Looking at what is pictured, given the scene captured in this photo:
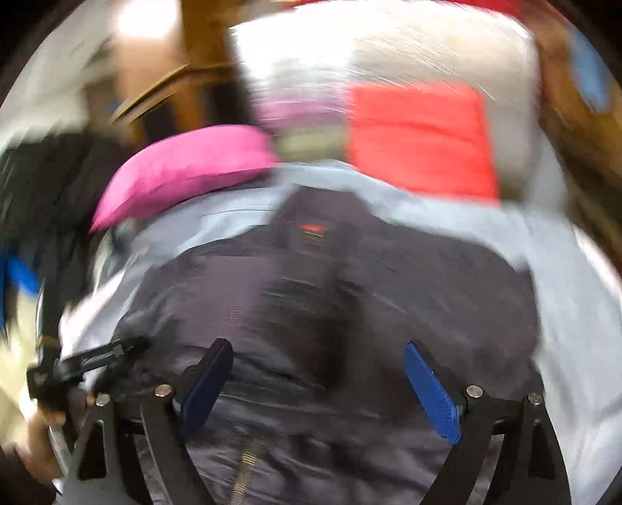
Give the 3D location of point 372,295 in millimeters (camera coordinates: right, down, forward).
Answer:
(56, 22, 226)

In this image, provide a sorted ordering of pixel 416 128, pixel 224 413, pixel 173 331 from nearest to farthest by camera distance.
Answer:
pixel 224 413 → pixel 173 331 → pixel 416 128

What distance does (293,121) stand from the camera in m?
0.694

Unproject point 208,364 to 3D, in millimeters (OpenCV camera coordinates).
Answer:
(-41, 36, 82)

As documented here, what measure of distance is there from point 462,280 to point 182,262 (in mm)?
350

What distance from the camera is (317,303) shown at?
0.228 m

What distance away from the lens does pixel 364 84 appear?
552mm

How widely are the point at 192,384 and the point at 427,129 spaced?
670 mm

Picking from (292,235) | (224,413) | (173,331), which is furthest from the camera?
(292,235)

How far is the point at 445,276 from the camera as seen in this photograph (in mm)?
222

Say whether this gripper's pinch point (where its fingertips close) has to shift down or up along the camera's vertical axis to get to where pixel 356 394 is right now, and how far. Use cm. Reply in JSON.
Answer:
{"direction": "down", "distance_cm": 5.3}

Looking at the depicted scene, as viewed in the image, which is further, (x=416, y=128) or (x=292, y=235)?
(x=416, y=128)

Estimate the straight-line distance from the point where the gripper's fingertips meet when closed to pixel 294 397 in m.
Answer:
0.069

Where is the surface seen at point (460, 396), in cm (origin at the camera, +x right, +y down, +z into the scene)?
(4.9, 4.2, 6.2)

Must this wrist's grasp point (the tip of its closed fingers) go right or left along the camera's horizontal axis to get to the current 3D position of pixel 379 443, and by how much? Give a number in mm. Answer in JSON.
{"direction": "right", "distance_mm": 42}

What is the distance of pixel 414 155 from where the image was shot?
495 millimetres

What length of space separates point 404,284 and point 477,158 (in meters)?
0.484

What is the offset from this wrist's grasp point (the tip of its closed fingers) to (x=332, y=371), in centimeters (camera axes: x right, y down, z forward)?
(1.4, 4.2, 4.8)

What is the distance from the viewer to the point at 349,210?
36.2 centimetres

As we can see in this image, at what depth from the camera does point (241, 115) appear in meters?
0.695

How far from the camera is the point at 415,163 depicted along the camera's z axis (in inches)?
19.42

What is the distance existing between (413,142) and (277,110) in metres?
0.464

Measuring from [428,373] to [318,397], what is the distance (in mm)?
107

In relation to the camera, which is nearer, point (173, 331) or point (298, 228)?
point (173, 331)

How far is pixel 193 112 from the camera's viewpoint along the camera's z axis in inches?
21.73

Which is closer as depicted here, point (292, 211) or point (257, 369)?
point (257, 369)

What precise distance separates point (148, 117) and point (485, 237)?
101.8cm
